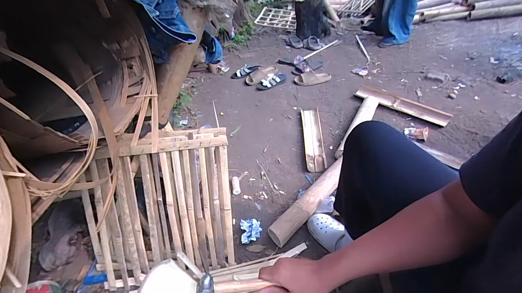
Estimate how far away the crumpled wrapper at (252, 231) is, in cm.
93.1
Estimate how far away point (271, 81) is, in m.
1.70
